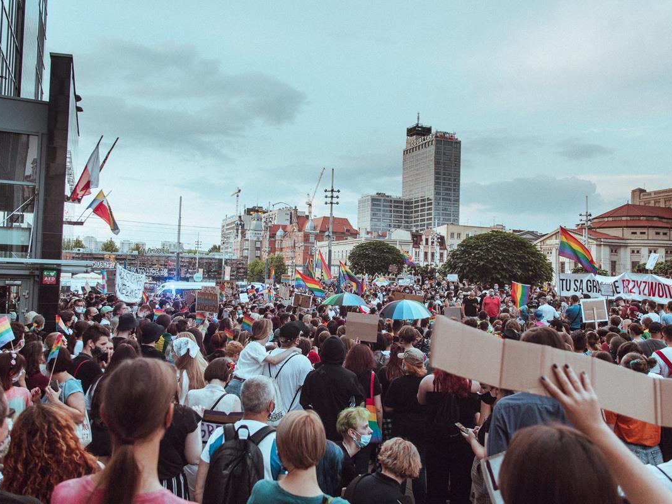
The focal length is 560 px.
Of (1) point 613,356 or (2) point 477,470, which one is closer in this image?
(2) point 477,470

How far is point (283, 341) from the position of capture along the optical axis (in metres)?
6.75

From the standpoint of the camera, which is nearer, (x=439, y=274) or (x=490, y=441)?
(x=490, y=441)

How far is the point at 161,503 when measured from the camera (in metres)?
2.21

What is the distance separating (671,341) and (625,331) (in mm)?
2953

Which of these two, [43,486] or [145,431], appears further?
[43,486]

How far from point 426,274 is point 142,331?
238 ft

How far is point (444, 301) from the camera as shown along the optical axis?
2660 cm

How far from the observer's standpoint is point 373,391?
6.28 meters

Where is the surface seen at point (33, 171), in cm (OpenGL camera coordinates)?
(-957, 254, -1780)

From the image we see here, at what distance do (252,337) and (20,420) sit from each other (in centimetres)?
433

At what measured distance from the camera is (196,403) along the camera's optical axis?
16.1 ft

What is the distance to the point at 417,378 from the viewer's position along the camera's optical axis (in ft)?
19.4

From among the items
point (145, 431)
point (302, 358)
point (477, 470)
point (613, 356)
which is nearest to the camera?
point (145, 431)

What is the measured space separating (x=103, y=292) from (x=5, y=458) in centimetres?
3283

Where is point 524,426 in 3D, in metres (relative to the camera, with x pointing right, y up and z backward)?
(1.16, -1.07, -3.43)

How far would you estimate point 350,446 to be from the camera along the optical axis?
5.14m

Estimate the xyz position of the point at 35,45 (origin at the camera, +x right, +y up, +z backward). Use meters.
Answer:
(-15.53, 10.67, -29.09)

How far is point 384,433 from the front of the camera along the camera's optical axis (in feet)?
20.9

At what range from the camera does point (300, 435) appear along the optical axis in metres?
3.32

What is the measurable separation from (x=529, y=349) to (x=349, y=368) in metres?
4.75

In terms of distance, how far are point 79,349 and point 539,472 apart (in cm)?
782

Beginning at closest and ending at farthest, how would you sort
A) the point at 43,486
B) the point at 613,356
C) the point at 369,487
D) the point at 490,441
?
1. the point at 43,486
2. the point at 490,441
3. the point at 369,487
4. the point at 613,356
